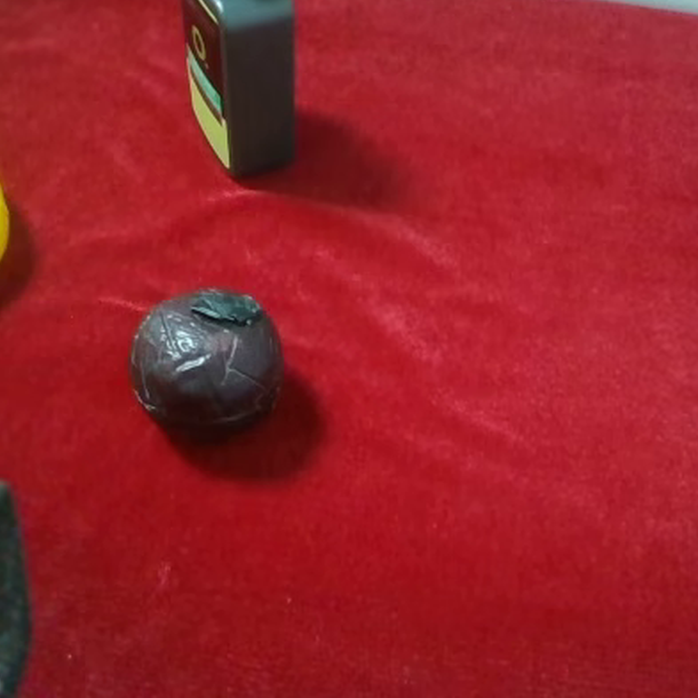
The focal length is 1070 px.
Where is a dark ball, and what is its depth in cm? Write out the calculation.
Location: (206, 356)
Edge pixels: (130, 363), (283, 363)
Size in the image = 283 - 130 = 153 px
Actual size: about 5.7 cm
Depth = focal length * actual size / size in the image = 1070 * 5.7 / 153 = 39.9 cm
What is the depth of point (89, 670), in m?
0.365
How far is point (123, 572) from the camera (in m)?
0.388
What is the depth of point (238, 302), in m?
0.409
